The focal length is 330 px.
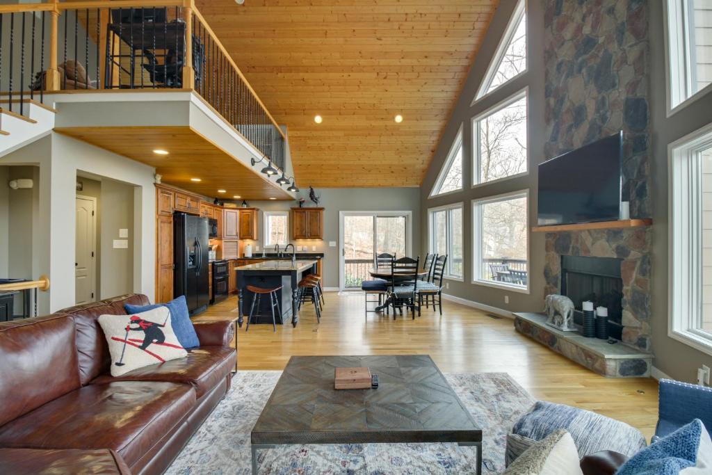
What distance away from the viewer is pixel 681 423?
4.53 feet

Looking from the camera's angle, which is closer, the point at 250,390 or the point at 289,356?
the point at 250,390

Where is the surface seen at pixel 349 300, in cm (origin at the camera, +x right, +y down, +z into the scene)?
(-14, 134, 702)

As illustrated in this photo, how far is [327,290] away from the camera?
27.2 ft

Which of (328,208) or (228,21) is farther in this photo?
(328,208)

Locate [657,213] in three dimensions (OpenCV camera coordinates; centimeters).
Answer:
(281, -22, 307)

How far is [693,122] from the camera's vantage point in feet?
8.75

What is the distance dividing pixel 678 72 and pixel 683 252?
5.17 feet

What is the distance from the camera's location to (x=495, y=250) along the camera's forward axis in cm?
583

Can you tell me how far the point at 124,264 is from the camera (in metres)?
4.78

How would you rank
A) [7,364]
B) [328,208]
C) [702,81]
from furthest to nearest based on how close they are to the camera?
[328,208]
[702,81]
[7,364]

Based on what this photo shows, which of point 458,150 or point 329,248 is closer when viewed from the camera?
point 458,150

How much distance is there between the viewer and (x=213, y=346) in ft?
8.67

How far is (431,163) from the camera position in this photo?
771cm

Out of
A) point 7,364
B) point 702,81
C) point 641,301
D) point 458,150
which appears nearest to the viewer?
point 7,364

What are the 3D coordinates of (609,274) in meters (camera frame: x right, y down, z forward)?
(2.83, 0.41, 3.68)

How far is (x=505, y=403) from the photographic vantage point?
2594 millimetres

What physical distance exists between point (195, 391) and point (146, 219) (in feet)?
11.9

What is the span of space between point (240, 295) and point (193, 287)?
1276mm

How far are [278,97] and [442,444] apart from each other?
633cm

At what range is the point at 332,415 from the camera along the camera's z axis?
5.38 ft

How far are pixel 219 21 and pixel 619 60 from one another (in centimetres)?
563

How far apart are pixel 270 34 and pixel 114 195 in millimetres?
3576
